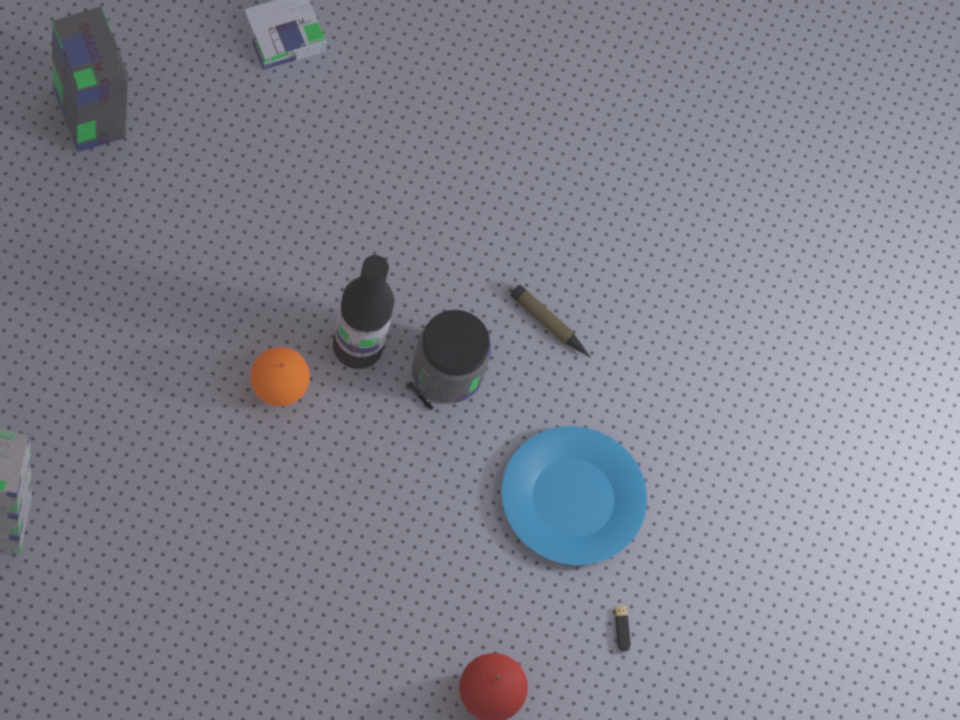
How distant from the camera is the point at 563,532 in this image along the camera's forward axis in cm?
361.2

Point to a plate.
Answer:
[574,495]

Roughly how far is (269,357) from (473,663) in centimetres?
42.8

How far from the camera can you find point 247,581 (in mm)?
3548

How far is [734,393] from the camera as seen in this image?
370.8 centimetres

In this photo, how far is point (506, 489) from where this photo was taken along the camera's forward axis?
3612mm

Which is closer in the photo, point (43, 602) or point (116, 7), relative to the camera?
point (43, 602)

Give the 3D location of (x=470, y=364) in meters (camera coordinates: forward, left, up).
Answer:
(3.574, 0.011, -0.005)

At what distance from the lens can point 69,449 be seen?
358.2 centimetres

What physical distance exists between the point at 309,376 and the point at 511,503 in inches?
10.87

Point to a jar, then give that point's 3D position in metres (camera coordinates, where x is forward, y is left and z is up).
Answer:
[451, 356], at (3.575, 0.033, 0.004)

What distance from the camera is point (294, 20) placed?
3.791 metres

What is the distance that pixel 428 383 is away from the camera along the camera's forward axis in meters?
3.620

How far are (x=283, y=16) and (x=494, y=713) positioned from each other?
908 mm

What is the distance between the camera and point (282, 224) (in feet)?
12.202

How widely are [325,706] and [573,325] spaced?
558 millimetres

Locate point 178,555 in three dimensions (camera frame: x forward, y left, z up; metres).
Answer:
(3.550, 0.343, -0.222)

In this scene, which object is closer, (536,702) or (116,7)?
(536,702)
